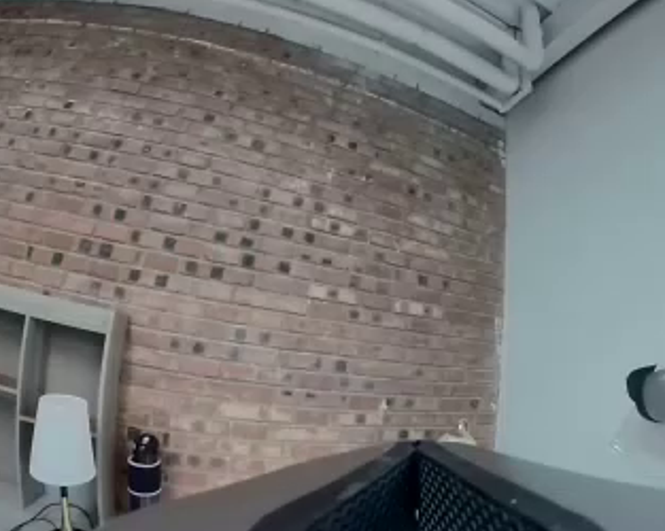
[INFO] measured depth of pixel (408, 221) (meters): 1.23
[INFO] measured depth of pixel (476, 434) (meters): 1.10
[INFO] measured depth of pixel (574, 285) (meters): 0.96
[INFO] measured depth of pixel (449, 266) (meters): 1.24
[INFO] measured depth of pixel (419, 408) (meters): 1.07
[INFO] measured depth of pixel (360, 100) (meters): 1.31
